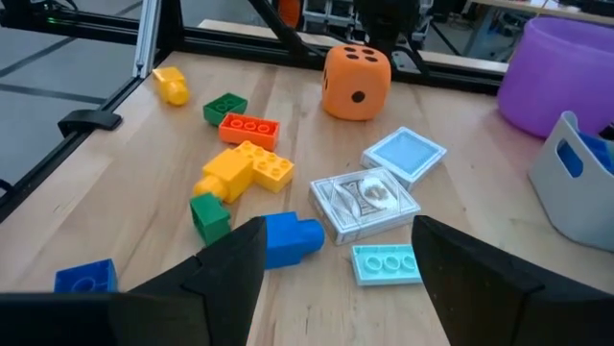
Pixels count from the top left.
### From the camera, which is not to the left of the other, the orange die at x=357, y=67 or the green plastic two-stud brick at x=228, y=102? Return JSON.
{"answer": "the orange die"}

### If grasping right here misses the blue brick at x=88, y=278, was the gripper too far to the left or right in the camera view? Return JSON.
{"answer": "right"}

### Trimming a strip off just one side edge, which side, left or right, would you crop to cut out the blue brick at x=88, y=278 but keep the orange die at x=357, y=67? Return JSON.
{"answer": "left"}

